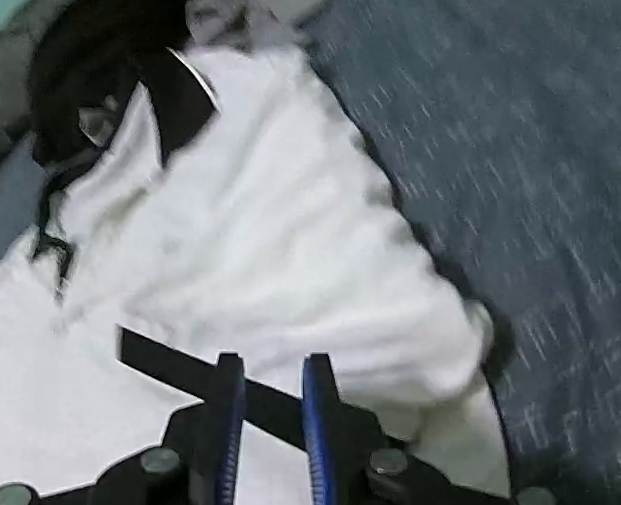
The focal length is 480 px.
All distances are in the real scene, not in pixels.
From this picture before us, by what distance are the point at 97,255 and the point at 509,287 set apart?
27.7 centimetres

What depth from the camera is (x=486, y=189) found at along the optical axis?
176 millimetres

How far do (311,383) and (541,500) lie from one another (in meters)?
0.059

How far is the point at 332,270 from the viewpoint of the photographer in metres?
0.179

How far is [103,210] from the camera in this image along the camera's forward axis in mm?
337

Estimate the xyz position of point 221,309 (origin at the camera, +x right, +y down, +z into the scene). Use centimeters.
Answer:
(-3.8, 2.5, 20.5)

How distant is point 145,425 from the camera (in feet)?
0.681

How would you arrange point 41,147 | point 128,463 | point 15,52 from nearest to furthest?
1. point 128,463
2. point 41,147
3. point 15,52

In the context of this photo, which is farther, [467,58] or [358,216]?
[467,58]

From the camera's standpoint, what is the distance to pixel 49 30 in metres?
0.427

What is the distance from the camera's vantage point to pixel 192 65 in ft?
1.145

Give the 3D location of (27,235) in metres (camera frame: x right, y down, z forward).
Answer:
(-0.310, -0.018, 0.466)

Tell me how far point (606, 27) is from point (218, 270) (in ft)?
0.701

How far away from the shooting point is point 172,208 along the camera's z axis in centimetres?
29.7

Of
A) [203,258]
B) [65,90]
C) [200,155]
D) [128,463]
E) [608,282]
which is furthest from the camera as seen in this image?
[65,90]

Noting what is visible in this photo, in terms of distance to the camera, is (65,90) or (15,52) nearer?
(65,90)

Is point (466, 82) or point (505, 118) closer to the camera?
point (505, 118)

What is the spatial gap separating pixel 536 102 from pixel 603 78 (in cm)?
3.2

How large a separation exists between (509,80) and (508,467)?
0.158m

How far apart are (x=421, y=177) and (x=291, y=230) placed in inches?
2.35

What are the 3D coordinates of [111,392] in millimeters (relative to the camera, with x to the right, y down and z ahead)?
(-105, 75, 235)

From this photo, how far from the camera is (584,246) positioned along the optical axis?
5.51 inches

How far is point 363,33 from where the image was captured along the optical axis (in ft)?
0.936
